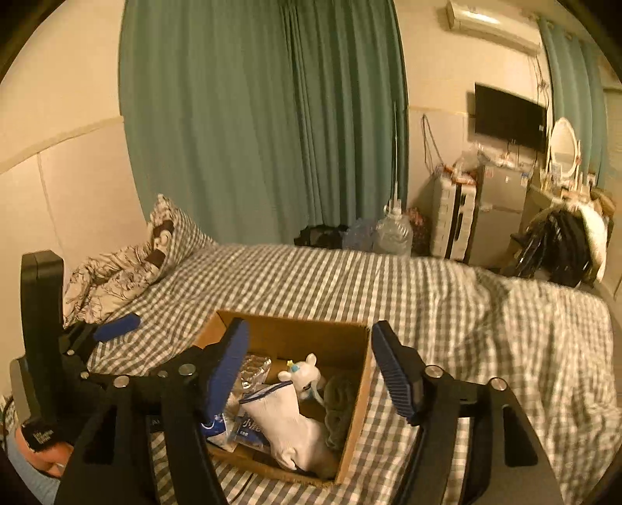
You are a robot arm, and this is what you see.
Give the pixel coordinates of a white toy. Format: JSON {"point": [305, 371]}
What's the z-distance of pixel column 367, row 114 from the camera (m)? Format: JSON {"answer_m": 1.686}
